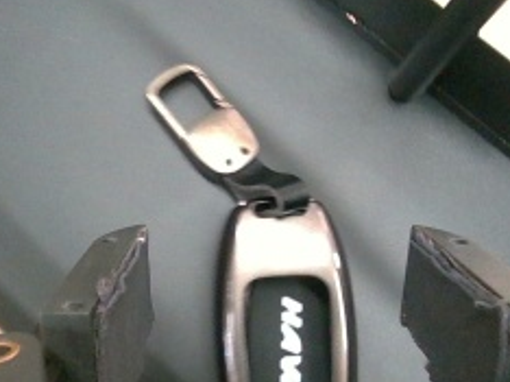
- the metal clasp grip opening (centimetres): 2.1
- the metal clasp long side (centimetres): 4.5
